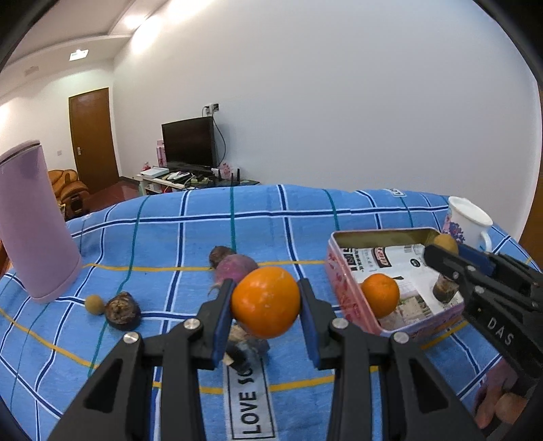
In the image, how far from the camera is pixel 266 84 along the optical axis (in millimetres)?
1189

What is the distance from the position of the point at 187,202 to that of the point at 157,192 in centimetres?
198.1

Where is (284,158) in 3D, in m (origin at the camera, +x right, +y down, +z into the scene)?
(0.137, -0.515, 1.397)

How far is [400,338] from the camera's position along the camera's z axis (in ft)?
0.200

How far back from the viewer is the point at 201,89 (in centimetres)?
149.9

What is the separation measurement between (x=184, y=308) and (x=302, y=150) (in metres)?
1.304

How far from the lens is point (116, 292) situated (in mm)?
206

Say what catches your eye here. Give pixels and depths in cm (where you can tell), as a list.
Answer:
- short brown-capped jar (445,290)
- pink rectangular metal tin (343,292): 19.9 cm
- small tan ball (94,304): 17.0 cm
- purple round fruit (236,270): 20.0 cm

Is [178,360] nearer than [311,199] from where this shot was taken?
Yes

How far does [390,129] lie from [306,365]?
1231 mm

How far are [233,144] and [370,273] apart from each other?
62.95 inches

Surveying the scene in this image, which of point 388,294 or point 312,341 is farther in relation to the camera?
point 388,294

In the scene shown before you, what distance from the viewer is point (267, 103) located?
126.4 centimetres

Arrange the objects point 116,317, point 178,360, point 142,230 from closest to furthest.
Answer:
point 178,360, point 116,317, point 142,230

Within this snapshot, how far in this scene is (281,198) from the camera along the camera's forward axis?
31.7 centimetres

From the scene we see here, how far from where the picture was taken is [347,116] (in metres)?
1.026

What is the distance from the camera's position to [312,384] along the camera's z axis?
0.133 m

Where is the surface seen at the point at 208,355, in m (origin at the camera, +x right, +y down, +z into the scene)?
(-0.021, 0.046, 0.065)
